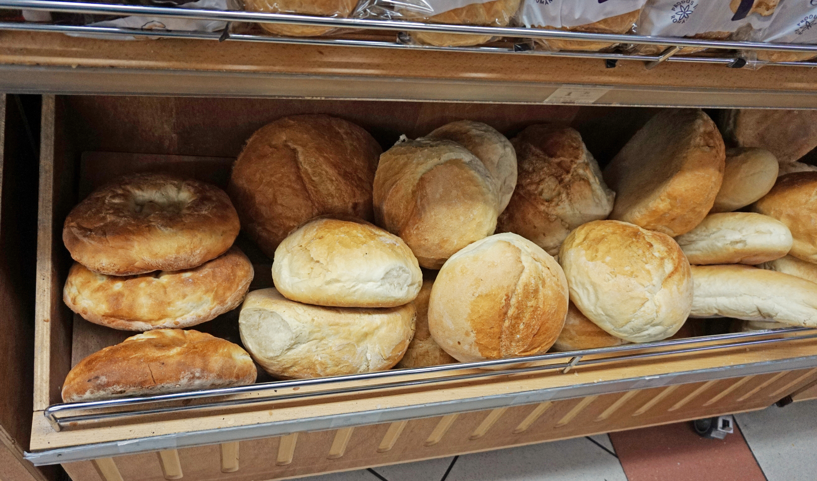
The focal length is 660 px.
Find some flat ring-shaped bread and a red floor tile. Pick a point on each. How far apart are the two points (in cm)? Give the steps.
Flat ring-shaped bread: pixel (159, 294), depth ~ 75.0 cm
Red floor tile: pixel (685, 455), depth ~ 126.2 cm
Offset in the image plane ~ 89.0 cm
Depth offset = 126.2 - 75.0 = 51.2 cm
Straight-line distance = sqrt(offset in the image plane**2 + depth offset**2) = sqrt(89.0**2 + 51.2**2) = 102.7 cm
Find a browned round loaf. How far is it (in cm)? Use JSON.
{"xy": [158, 367], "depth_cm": 69.8}
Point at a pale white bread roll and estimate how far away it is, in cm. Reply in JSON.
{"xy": [322, 336], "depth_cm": 78.7}
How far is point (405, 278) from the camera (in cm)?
80.4
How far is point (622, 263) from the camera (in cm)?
85.5
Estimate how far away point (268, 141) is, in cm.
89.7
